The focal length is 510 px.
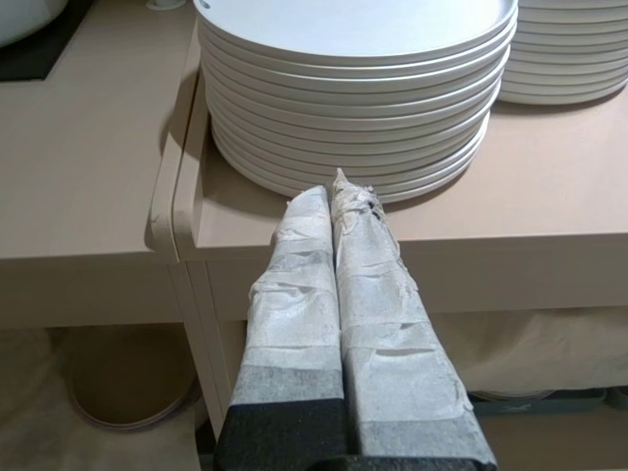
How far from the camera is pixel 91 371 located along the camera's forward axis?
738 millimetres

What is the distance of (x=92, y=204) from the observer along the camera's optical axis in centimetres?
39.5

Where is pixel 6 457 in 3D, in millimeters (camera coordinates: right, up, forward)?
(-425, -306, 686)

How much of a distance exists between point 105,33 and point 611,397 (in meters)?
0.878

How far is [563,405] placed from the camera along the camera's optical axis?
0.779m

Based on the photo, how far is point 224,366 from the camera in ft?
1.570

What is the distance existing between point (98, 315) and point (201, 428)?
37.6 centimetres

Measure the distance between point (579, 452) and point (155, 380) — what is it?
24.25 inches

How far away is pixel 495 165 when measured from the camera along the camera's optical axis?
0.431 metres

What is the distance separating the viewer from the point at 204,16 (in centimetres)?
34.5

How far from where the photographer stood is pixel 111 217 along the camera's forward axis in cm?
38.5

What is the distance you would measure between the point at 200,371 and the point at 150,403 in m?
0.271

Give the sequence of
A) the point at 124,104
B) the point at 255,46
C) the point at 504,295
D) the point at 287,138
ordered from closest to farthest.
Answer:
the point at 255,46 < the point at 287,138 < the point at 504,295 < the point at 124,104

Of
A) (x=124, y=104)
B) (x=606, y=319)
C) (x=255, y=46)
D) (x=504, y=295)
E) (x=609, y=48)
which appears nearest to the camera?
(x=255, y=46)

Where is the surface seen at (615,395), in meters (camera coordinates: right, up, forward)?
(0.448, -0.237, 0.783)

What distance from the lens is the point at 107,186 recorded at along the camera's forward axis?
0.411 m

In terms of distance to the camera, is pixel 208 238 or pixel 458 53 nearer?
pixel 458 53

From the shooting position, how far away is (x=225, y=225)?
1.246 feet

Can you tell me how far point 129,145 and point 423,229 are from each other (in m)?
0.268

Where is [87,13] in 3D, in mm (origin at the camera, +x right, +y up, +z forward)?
(-303, 296, 660)

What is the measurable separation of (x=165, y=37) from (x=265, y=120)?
1.123ft

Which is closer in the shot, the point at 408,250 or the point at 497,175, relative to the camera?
the point at 408,250

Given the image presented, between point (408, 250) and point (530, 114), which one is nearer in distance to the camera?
point (408, 250)
